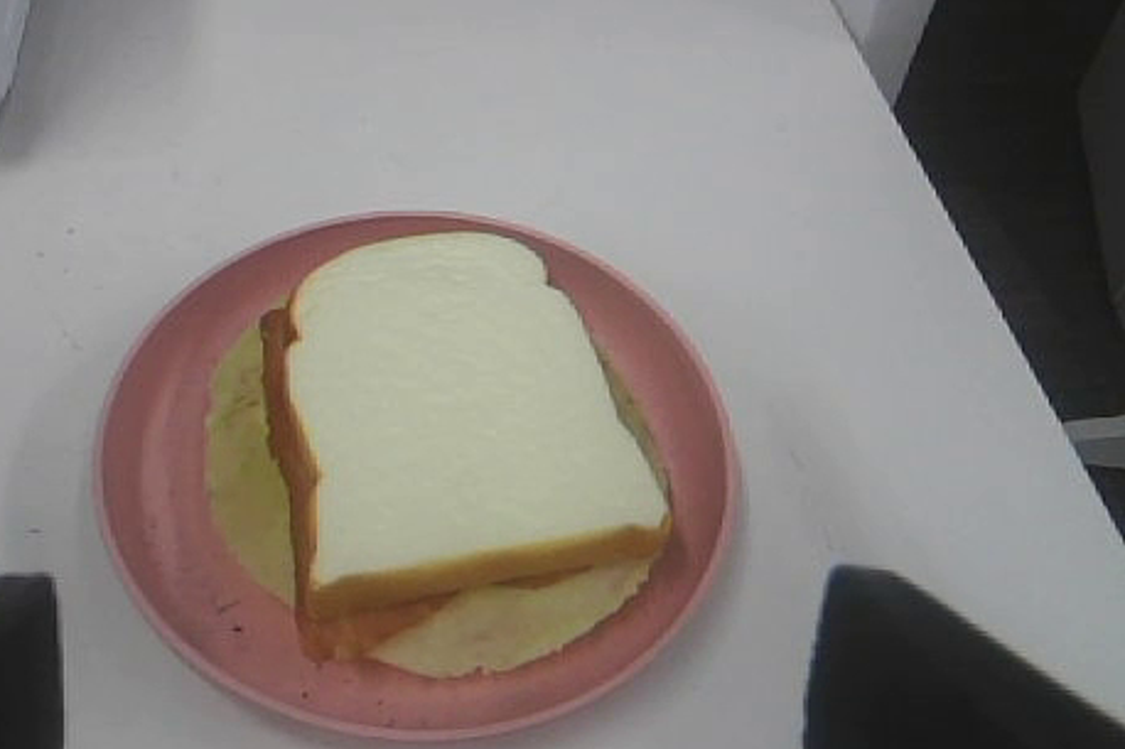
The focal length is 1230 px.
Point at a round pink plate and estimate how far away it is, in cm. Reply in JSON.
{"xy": [153, 514], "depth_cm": 39.7}
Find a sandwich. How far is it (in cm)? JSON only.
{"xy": [453, 416], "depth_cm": 37.6}
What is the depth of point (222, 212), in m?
0.509
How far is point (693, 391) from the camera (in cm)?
41.9
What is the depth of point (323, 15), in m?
0.601
